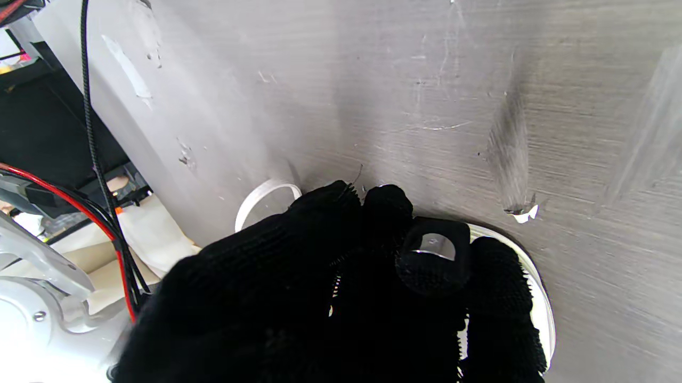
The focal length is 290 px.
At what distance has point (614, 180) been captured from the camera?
0.122 meters

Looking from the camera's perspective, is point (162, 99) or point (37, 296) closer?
point (37, 296)

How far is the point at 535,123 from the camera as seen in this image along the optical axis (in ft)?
0.424

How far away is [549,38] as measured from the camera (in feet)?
0.357

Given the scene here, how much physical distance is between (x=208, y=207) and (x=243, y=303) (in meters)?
0.599

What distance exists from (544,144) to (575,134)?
0.012 m

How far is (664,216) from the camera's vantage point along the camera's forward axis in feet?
0.386

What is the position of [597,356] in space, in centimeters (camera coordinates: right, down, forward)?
(16.8, 9.7, 18.1)

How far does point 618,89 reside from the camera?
10.5cm

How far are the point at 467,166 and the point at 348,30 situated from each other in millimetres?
101

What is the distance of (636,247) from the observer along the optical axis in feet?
0.431

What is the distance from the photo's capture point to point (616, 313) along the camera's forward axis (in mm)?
157

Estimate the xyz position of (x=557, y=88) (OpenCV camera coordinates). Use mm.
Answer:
(90, -46, 117)

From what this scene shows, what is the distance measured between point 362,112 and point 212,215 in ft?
1.707

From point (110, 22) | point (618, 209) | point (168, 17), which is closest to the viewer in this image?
point (618, 209)

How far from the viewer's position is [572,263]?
0.515 ft

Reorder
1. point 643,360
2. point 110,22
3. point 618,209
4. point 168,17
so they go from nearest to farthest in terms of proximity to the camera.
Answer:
point 618,209
point 643,360
point 168,17
point 110,22

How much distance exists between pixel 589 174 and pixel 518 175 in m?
0.028

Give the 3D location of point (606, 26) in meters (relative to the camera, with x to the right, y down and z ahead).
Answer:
(0.093, -0.060, 0.097)

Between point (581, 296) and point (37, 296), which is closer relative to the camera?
point (581, 296)

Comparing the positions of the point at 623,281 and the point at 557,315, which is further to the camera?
the point at 557,315

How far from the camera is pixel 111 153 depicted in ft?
3.628

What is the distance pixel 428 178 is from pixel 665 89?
10.8cm
